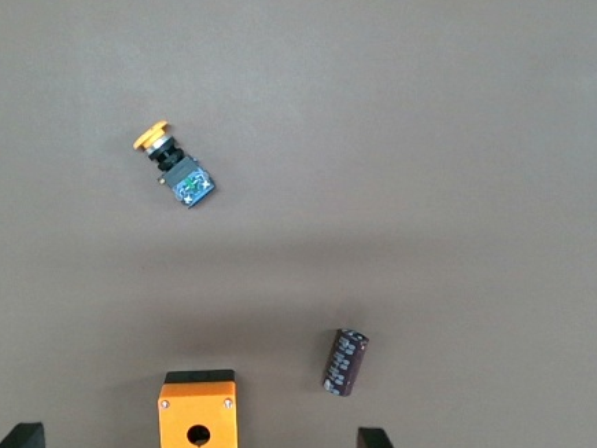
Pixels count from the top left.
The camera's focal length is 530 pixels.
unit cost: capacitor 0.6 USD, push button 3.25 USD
Operator: Before approaching the orange-yellow-capped button at x=172, y=165, how far must I move horizontally and vertically to be lined up? Answer in cm.
Robot: Left: 5cm, up: 10cm
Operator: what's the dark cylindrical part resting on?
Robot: The dark cylindrical part is lying on the plain grey surface.
Operator: Quick one: is the dark capacitor at x=346, y=360 leftward of the tool tip? Return a boolean.
Robot: False
Operator: Please report the distance between the lens and the dark capacitor at x=346, y=360. Answer in cm.
Robot: Approximately 53cm
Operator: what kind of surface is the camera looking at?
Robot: A plain, smooth grey surface.
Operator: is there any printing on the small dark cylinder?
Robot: Yes, light-coloured markings.
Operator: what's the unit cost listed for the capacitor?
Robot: The capacitor is listed at 0.6 USD per unit.
